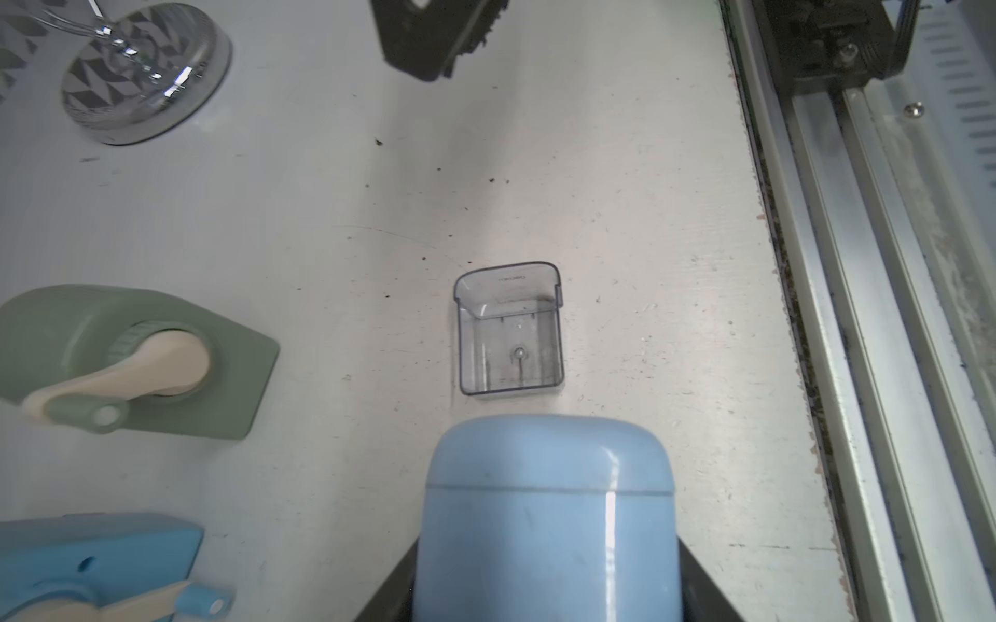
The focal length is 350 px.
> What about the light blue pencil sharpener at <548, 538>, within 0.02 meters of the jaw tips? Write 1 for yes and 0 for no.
0
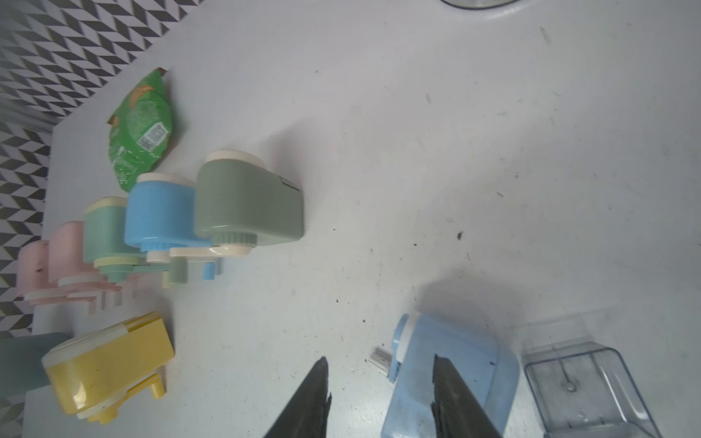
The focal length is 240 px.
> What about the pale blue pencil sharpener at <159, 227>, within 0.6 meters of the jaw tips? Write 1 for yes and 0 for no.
1
